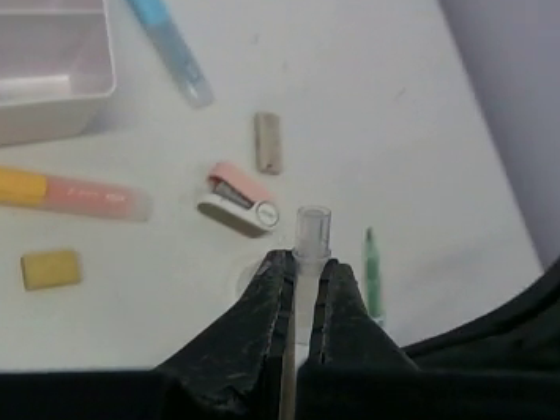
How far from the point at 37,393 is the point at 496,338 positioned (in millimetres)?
271

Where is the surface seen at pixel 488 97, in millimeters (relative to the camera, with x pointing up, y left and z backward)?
(142, -263, -760)

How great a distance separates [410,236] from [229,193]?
206 mm

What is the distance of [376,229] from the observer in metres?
0.58

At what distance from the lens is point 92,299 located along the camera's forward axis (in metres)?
0.43

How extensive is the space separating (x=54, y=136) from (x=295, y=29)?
0.872 feet

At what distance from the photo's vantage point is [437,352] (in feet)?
0.95

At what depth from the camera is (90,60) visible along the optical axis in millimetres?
428

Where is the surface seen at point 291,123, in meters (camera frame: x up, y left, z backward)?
(0.079, -0.011, -0.568)

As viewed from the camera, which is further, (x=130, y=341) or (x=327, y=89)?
(x=327, y=89)

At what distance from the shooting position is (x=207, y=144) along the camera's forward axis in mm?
516

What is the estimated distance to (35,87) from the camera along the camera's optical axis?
454 millimetres

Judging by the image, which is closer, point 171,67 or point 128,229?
point 128,229

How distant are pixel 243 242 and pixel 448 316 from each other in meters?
0.23

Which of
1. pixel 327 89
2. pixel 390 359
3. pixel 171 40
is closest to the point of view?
pixel 390 359

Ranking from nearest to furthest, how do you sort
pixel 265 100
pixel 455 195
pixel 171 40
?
pixel 171 40
pixel 265 100
pixel 455 195

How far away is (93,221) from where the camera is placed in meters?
0.45

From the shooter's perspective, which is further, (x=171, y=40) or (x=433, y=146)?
(x=433, y=146)

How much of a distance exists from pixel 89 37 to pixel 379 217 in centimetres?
30.4

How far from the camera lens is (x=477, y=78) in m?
0.77

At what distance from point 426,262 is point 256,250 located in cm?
19.0

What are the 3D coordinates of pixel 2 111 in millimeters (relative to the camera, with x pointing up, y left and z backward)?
(58, 162, -377)

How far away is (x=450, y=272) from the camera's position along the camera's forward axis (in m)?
0.62
